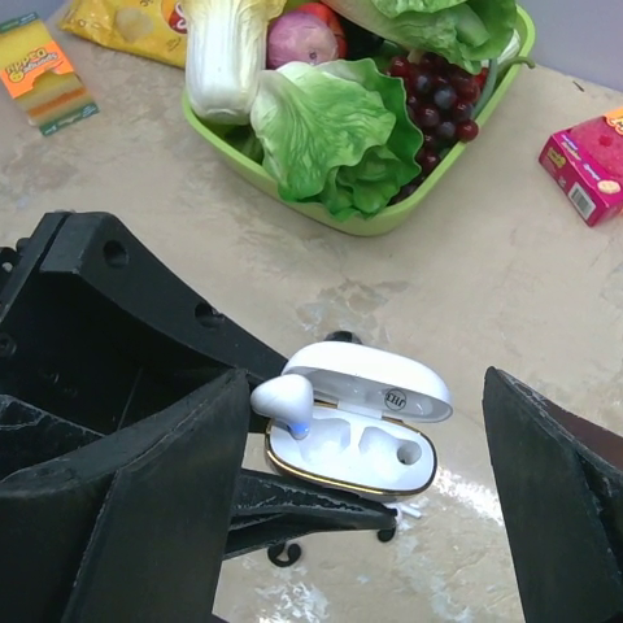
Find the true width of the white stemmed earbud at [284, 399].
0.017 meters
